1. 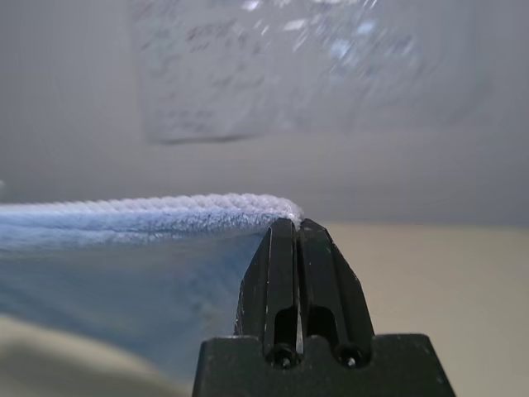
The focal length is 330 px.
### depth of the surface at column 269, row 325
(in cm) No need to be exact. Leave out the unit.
7

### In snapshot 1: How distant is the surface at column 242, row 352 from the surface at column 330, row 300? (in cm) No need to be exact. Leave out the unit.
3

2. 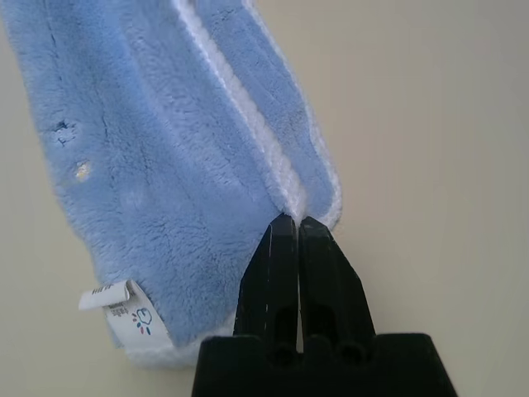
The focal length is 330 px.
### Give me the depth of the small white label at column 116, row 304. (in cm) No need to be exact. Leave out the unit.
12

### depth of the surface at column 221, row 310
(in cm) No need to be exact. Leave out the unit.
13

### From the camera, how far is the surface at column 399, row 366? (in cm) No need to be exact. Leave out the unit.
6

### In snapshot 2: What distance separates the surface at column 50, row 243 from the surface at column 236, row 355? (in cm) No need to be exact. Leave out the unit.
10

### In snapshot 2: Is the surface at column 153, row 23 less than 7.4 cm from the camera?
no

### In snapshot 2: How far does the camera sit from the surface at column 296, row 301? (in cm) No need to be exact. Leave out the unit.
8

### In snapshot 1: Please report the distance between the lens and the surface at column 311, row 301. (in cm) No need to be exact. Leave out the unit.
8

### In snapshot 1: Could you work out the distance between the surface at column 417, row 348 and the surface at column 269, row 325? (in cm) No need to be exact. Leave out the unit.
3

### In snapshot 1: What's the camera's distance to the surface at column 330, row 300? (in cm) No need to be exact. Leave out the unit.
8

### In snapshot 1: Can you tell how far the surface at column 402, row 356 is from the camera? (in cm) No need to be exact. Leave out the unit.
6

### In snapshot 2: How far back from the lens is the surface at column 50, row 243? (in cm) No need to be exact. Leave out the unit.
13

